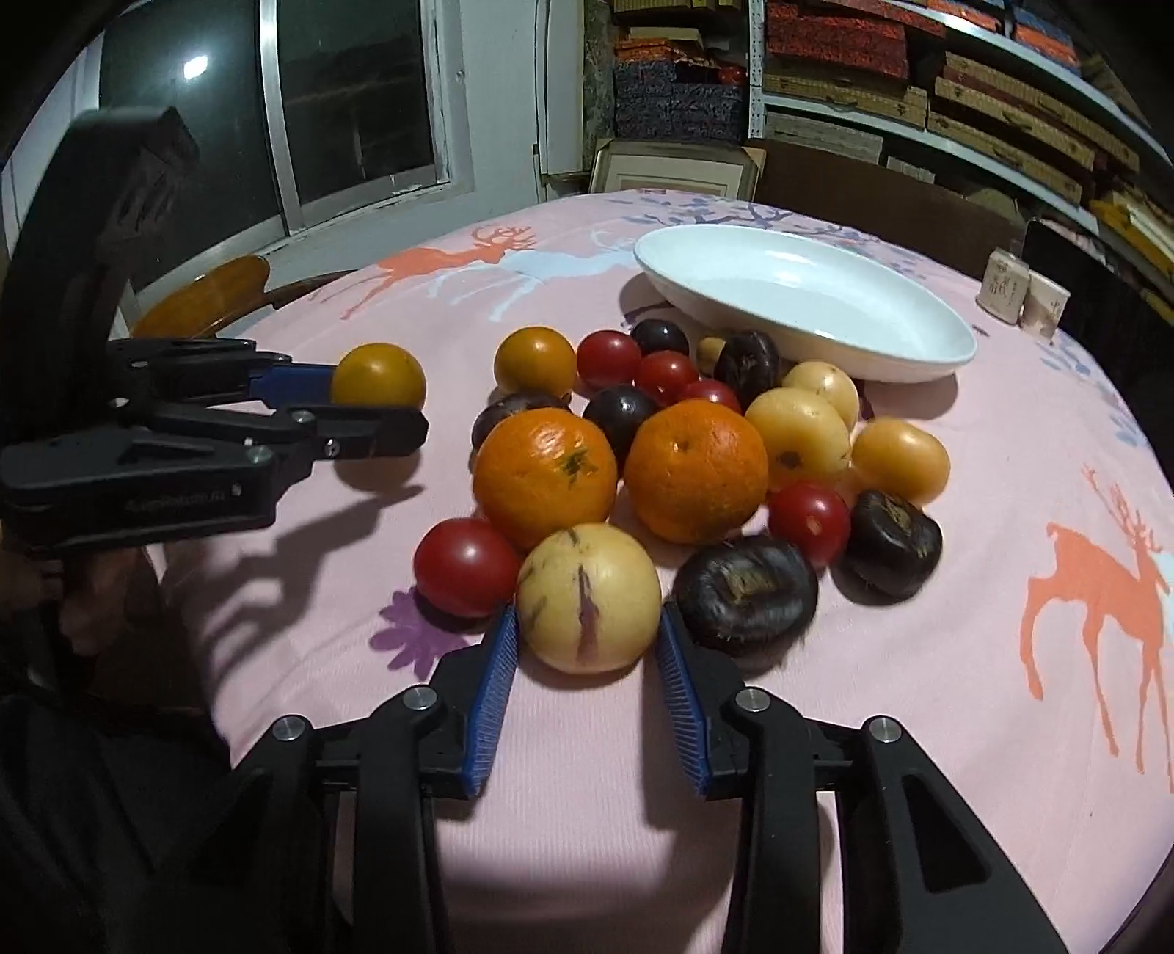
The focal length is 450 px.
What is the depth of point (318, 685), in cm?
10.8
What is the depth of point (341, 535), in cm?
15.1
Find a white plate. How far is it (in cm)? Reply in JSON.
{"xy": [825, 303], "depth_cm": 29.1}
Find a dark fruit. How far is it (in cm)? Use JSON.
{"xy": [748, 594], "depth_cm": 11.3}
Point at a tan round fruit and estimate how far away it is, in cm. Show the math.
Pixel: (588, 584)
Edges: (588, 524), (588, 674)
Size in pixels = 674 − 524 = 150 px
Real size ≈ 3.8 cm
Depth = focal length × real size / size in pixels = 450 × 3.8 / 150 = 11.4 cm
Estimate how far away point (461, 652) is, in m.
0.10
